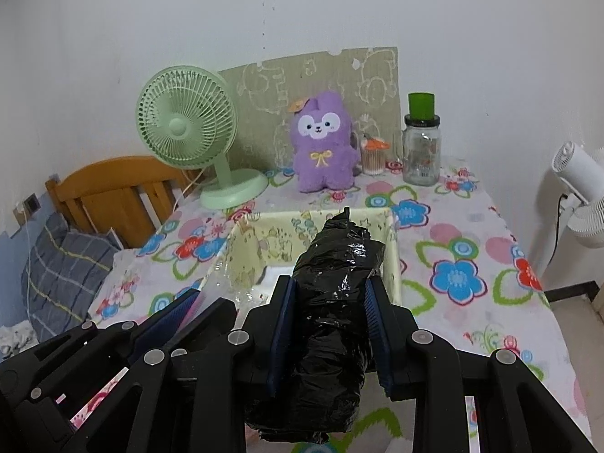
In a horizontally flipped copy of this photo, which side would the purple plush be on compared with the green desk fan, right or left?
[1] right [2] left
2
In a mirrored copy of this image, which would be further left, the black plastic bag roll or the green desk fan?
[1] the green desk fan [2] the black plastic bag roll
2
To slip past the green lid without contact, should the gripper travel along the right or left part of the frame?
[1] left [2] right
1
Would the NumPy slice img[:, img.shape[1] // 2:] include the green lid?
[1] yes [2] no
1
